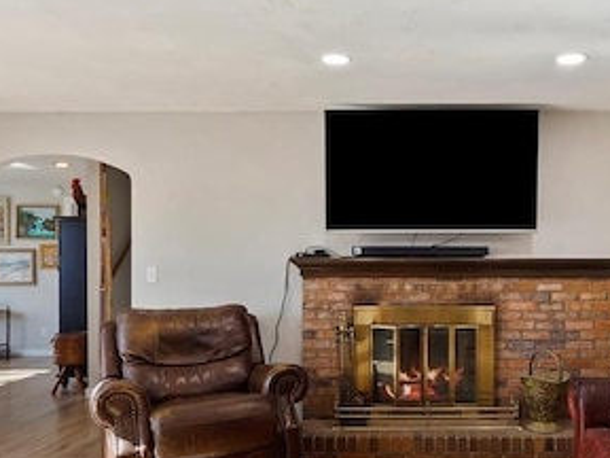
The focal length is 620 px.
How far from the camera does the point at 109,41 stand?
321cm

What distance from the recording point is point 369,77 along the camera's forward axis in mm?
3606

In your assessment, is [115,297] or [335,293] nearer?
[335,293]

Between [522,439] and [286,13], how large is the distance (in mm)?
2851

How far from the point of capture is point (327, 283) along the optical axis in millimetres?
4419

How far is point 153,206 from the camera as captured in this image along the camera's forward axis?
4.72 m

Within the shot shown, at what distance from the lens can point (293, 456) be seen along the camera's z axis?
138 inches

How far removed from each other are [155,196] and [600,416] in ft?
10.9

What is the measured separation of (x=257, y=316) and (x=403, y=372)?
1.13 meters

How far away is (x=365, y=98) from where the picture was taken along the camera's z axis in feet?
13.4

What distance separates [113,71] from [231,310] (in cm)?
158

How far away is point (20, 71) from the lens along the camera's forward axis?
3.77 m

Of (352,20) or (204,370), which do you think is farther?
(204,370)

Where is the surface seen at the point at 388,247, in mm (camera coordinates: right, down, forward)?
(617, 135, 4410)

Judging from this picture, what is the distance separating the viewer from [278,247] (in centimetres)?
458

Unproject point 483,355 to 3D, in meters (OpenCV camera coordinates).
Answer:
(1.26, 0.89, 4.18)

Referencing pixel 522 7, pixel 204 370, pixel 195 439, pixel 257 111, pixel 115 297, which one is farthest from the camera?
pixel 115 297

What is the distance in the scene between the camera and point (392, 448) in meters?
3.85

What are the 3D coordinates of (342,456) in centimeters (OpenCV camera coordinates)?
(25, 145, 389)

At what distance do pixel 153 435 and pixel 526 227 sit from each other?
8.70 ft

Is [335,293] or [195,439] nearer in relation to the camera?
[195,439]

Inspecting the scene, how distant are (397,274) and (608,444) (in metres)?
2.00

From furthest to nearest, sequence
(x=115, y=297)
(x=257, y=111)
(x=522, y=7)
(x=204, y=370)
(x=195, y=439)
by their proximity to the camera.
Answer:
(x=115, y=297) → (x=257, y=111) → (x=204, y=370) → (x=195, y=439) → (x=522, y=7)
